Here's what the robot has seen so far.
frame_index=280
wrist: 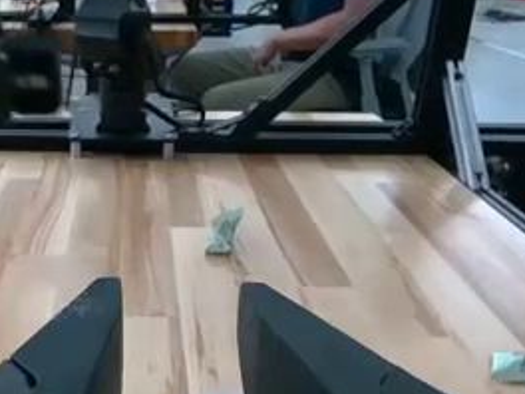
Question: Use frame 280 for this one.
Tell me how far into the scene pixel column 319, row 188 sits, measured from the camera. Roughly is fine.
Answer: about 682 mm

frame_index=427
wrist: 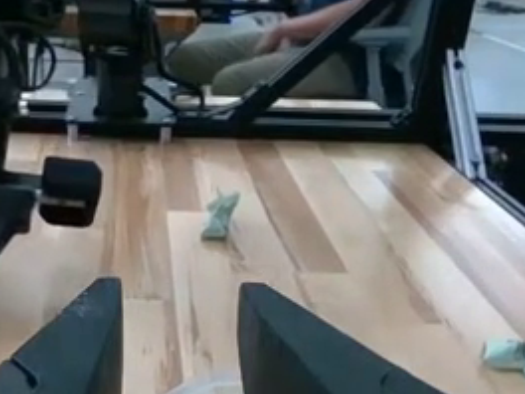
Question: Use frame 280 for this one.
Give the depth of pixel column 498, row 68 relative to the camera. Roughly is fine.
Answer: about 4003 mm

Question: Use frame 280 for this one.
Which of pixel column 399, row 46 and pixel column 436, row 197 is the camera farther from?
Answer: pixel column 399, row 46

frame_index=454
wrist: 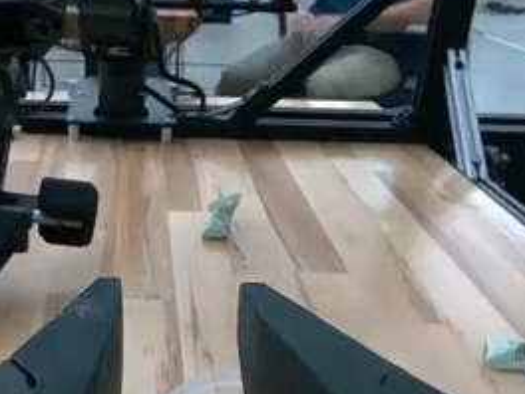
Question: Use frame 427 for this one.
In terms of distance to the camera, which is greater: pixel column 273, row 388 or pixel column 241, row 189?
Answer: pixel column 241, row 189

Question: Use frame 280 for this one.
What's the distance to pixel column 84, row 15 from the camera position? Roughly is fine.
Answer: about 664 mm

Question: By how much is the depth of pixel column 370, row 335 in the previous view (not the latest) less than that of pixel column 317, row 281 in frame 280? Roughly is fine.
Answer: 71 mm

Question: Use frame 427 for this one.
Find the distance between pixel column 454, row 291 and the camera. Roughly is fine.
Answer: about 500 mm

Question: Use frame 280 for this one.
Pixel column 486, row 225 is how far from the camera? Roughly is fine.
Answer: about 635 mm

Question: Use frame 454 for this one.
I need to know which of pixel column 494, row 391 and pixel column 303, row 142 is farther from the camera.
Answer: pixel column 303, row 142

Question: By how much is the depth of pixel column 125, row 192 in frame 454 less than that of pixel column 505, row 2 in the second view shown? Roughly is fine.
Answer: 4526 mm

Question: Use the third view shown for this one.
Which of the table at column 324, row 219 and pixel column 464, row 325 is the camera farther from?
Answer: the table at column 324, row 219

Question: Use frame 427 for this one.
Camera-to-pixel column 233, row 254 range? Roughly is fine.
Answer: about 512 mm

